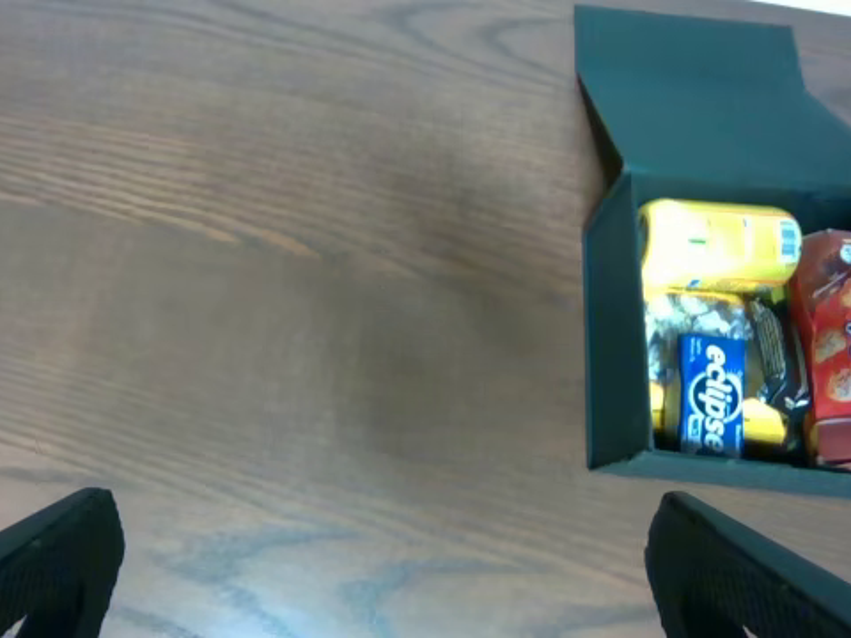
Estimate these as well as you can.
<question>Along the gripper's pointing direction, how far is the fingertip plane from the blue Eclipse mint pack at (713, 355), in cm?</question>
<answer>22.5 centimetres</answer>
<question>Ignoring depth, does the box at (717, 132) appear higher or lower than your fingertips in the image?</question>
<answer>higher</answer>
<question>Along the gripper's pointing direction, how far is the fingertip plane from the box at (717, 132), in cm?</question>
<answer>36.7 centimetres</answer>
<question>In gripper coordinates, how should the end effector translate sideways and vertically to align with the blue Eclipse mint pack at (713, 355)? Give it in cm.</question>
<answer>right 19.7 centimetres, down 9.6 centimetres</answer>
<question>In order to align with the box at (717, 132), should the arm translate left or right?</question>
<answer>right</answer>
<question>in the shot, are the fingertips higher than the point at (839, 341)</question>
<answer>no</answer>
